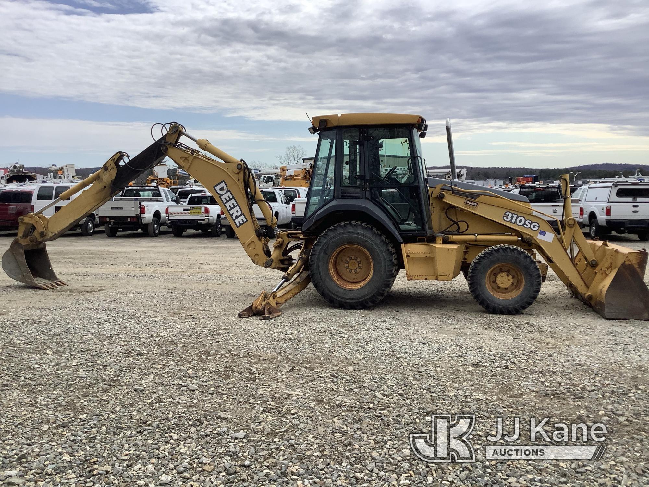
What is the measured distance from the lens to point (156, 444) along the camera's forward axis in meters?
4.05

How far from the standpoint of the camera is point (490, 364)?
571 cm

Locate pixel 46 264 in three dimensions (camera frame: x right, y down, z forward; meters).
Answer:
(-5.03, 0.38, 10.28)

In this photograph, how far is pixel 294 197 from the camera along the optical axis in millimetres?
25234

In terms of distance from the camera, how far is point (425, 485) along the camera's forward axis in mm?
3590

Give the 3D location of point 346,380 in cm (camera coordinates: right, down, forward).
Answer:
(21, 127, 527)

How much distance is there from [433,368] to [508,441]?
1507 millimetres

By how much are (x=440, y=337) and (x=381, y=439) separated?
276 centimetres

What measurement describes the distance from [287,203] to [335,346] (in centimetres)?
1727

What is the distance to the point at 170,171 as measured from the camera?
49.6 meters

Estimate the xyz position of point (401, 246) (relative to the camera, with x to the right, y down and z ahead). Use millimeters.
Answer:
(1098, 44, 8062)

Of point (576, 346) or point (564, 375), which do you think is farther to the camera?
point (576, 346)

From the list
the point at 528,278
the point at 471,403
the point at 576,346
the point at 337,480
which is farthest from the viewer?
the point at 528,278

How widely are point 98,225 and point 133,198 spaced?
144 inches

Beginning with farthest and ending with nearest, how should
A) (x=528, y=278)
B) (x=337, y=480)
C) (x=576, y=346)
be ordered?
1. (x=528, y=278)
2. (x=576, y=346)
3. (x=337, y=480)

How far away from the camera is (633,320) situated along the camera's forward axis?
24.5 feet

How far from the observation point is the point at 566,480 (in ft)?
11.8

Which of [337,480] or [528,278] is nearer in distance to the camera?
[337,480]

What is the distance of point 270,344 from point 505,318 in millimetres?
3326

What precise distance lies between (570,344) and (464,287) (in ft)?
12.9

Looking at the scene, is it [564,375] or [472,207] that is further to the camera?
[472,207]

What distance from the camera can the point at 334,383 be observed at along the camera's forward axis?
518 cm

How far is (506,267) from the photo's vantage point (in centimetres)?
788
